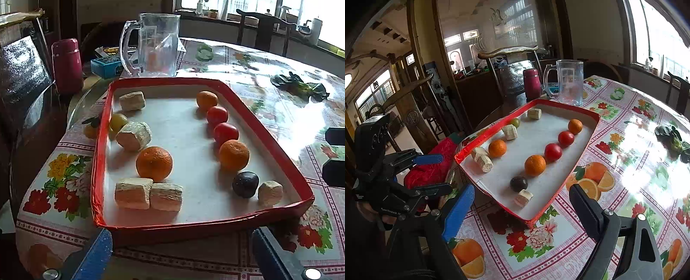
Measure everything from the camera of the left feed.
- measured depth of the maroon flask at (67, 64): 44.4 centimeters
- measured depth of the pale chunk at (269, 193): 19.0 centimeters
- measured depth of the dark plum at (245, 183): 19.7 centimeters
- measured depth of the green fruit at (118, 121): 28.0 centimeters
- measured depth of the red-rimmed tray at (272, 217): 16.7 centimeters
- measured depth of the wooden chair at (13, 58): 50.5 centimeters
